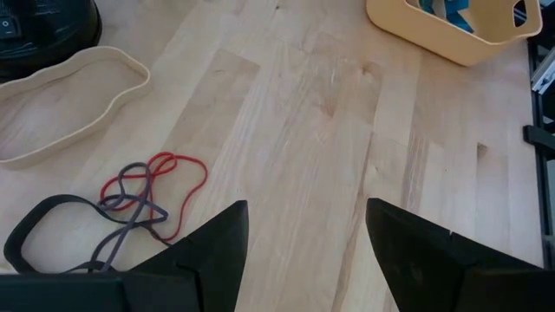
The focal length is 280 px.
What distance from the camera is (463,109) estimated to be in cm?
36.5

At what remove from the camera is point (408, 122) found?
0.333 m

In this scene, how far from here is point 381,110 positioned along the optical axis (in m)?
0.329

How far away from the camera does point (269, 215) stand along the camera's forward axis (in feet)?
0.828

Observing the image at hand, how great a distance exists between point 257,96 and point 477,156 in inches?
10.92

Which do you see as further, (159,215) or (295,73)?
(295,73)

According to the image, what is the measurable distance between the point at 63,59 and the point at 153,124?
90 millimetres

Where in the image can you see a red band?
(165, 187)

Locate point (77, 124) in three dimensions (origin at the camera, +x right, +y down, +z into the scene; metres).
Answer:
(-0.171, -0.029, 0.236)

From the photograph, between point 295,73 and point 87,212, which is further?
point 295,73

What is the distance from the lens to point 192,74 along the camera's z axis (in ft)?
0.922

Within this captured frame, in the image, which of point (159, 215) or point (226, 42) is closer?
point (159, 215)

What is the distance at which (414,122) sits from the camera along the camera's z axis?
0.335m

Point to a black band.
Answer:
(39, 230)

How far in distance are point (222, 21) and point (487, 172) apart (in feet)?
1.184

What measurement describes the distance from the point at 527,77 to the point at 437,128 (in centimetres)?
22.5

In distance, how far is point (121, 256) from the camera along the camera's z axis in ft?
0.696

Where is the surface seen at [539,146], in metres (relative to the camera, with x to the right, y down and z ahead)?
(0.349, -0.017, 0.373)

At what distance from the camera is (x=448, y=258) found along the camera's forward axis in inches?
2.43
